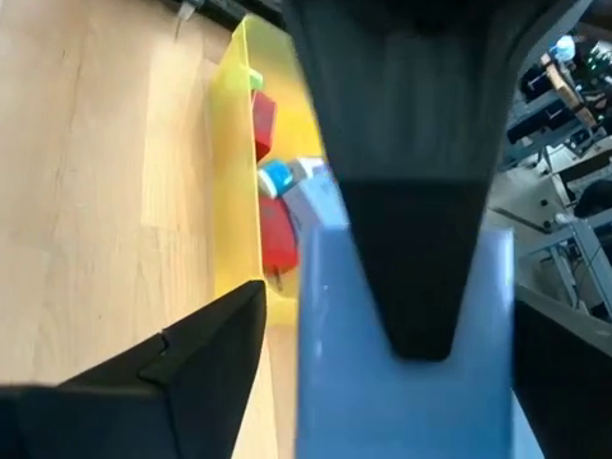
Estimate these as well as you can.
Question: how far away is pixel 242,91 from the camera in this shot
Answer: 12.5 in

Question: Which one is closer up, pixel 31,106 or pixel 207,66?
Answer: Pixel 31,106

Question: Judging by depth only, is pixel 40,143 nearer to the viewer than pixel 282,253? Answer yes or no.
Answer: Yes

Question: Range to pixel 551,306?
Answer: 3.2 in

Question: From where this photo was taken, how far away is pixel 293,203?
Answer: 13.0 in

